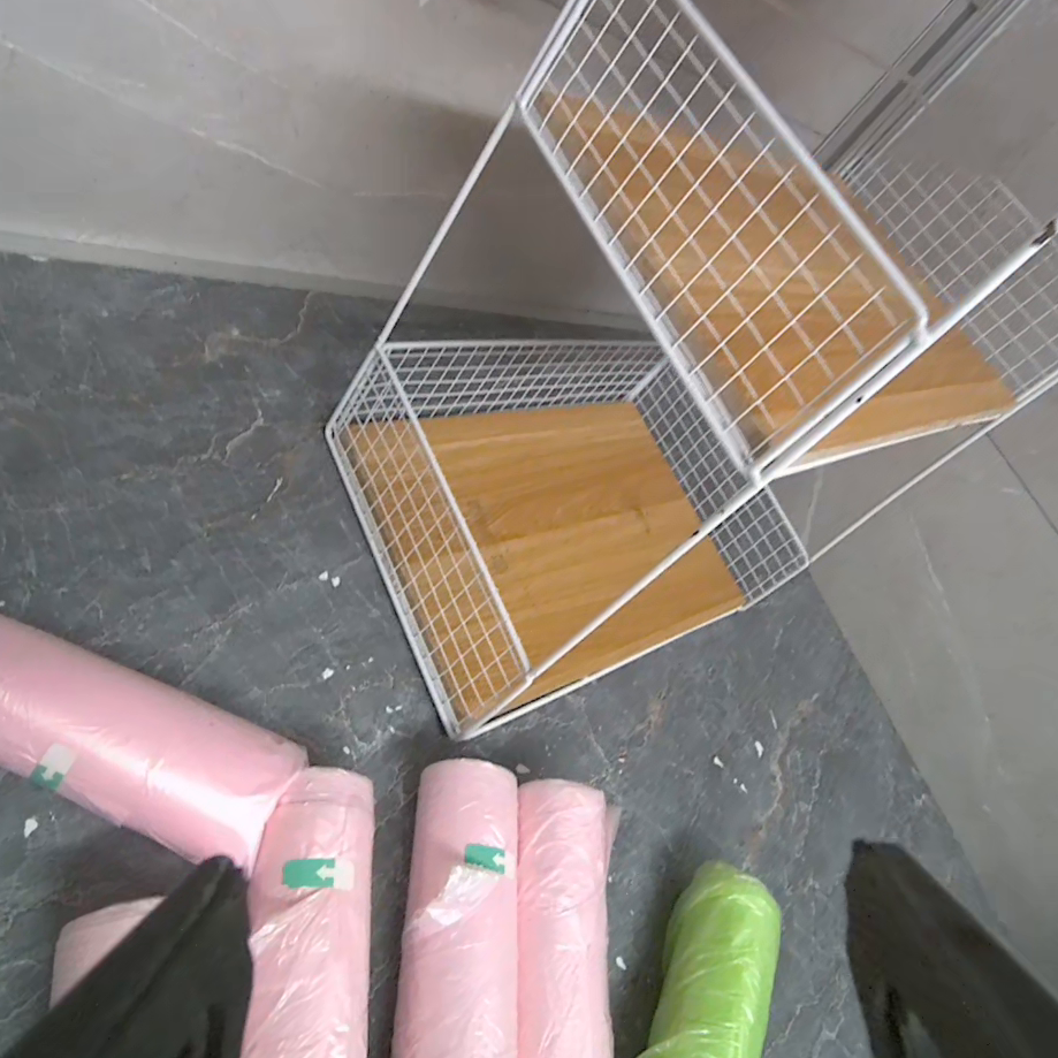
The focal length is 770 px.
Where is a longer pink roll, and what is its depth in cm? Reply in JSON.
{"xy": [566, 1040], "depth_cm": 32.7}
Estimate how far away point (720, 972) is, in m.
0.385
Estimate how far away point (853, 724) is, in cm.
63.2
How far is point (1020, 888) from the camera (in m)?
0.655
